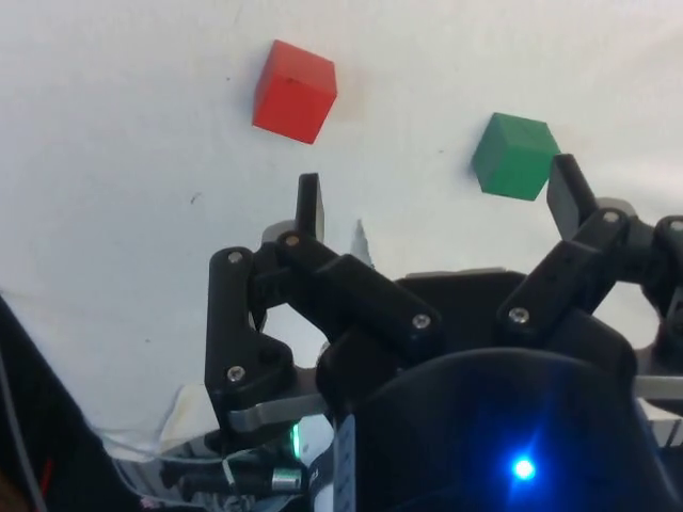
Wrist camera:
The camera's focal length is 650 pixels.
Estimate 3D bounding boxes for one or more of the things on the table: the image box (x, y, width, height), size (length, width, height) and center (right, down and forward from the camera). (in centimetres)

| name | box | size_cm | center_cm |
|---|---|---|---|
| red cube | [253, 41, 84, 103] | [5.2, 5.0, 5.1] | [-3.7, -12.7, 49.6] |
| green cube | [472, 113, 88, 88] | [5.0, 4.9, 5.2] | [14.3, -8.7, 54.7] |

